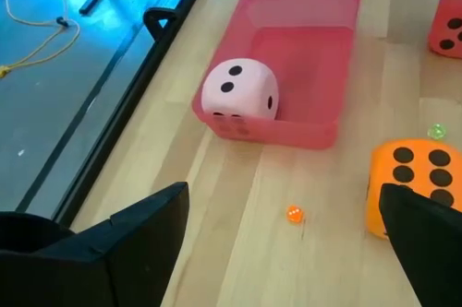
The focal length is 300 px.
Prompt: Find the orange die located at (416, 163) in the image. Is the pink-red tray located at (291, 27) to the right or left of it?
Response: Left.

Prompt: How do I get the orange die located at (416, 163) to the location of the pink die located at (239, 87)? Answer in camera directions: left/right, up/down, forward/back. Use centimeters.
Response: 15.8 centimeters to the left, 8.4 centimeters up, 9.2 centimeters forward.

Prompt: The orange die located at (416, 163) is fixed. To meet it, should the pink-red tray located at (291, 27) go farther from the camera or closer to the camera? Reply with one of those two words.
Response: Closer.

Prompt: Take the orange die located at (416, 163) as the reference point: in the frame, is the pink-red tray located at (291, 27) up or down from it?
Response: Up.

